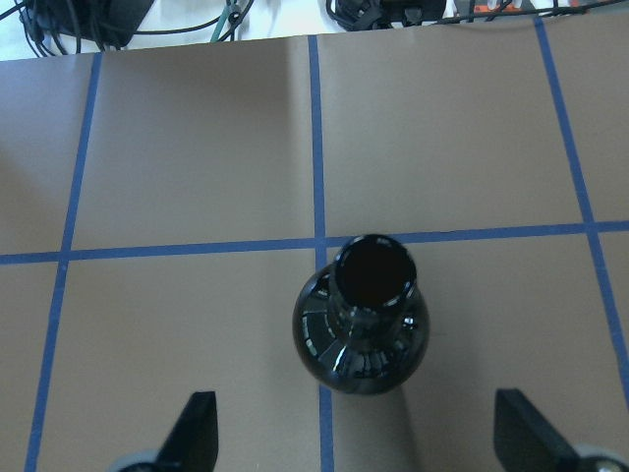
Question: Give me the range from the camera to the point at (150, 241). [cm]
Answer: That's 42.5cm.

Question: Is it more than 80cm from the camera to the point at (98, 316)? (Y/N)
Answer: N

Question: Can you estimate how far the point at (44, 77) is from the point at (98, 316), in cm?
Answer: approx 28.5cm

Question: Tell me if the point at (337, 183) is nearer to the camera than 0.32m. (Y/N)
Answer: N

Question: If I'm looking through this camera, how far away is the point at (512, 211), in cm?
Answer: Maybe 41.2cm.

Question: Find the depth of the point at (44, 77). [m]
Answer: The point at (44, 77) sits about 0.499m away.

